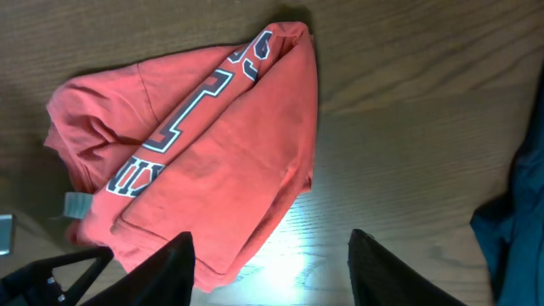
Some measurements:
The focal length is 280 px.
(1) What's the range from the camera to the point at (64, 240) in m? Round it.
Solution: 0.38 m
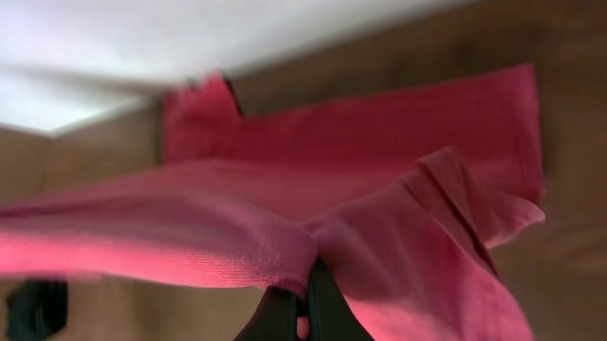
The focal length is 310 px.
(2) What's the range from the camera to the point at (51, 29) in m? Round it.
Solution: 0.45 m
